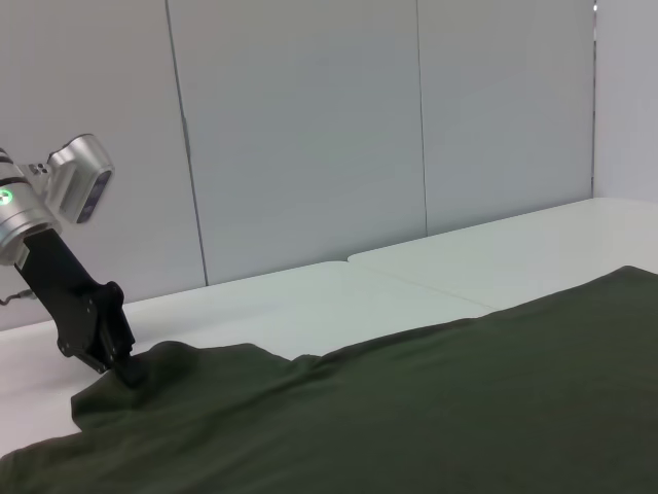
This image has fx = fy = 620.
### Let me check the distance from the grey panelled wall at x=308, y=134 to the spot at pixel x=5, y=33. Reply in plain English.
Roughly 0.389 meters.

### Is it the case that the grey panelled wall at x=308, y=134 lies farther from the camera than the spot at pixel x=378, y=366?
Yes

### What's the difference between how far the spot at pixel x=223, y=56 is and how far the spot at pixel x=449, y=456 is from the camera? Reply in plain English.
0.425 meters.

### Please estimate how far the spot at pixel x=407, y=341 lies from the spot at pixel x=378, y=366. Reply in plain English.
Close to 0.060 meters.

